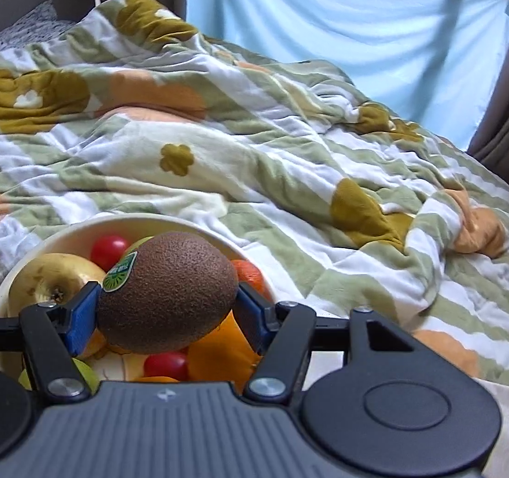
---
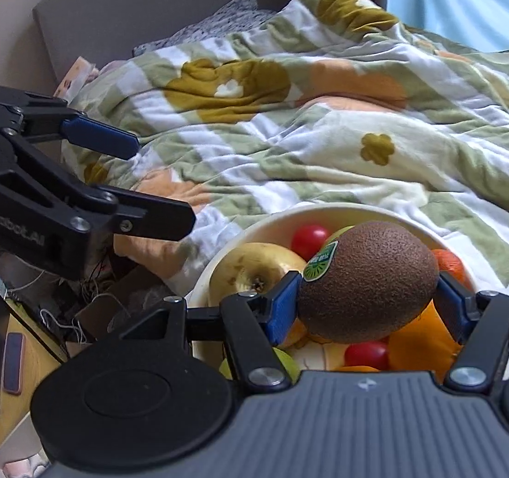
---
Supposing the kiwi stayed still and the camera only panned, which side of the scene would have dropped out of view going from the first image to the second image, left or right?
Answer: right
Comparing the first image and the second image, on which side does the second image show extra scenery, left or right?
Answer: left
